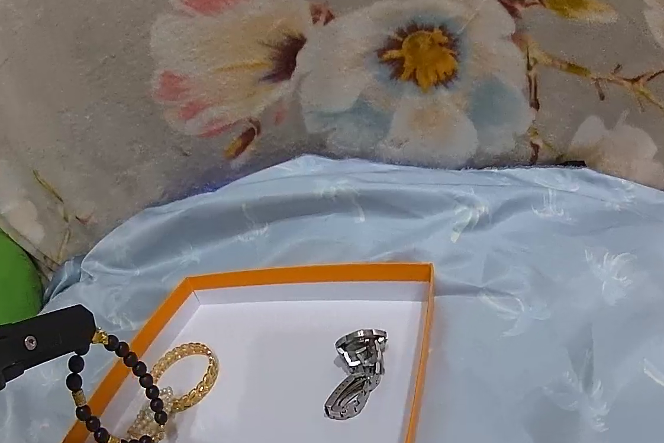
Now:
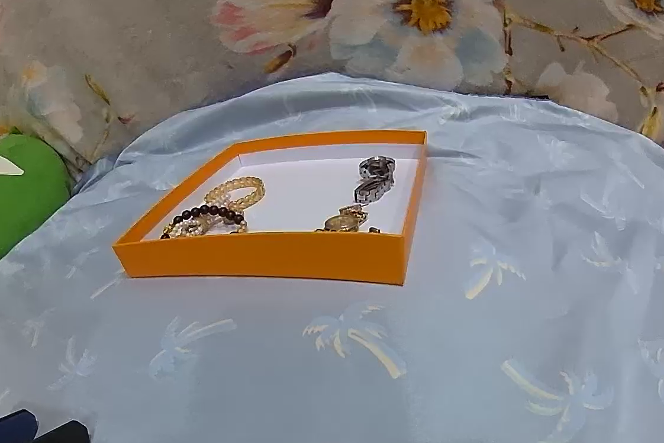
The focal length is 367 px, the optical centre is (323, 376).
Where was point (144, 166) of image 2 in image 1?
[100, 288]
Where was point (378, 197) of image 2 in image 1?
[362, 404]
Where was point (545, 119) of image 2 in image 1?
[586, 204]
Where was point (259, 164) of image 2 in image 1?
[220, 303]
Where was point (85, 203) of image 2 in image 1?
hidden
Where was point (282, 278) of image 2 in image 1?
out of view
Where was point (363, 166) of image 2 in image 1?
[341, 346]
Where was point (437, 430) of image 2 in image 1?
out of view
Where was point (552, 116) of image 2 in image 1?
[592, 194]
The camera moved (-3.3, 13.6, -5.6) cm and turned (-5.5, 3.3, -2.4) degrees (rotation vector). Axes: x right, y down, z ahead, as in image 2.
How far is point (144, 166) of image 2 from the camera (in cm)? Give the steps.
In image 1: (100, 288)
Lens distortion: too large to triangulate
Estimated depth ≈ 39.5 cm
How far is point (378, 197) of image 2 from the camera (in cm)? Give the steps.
In image 1: (362, 404)
Lens distortion: too large to triangulate
Estimated depth ≈ 25.6 cm
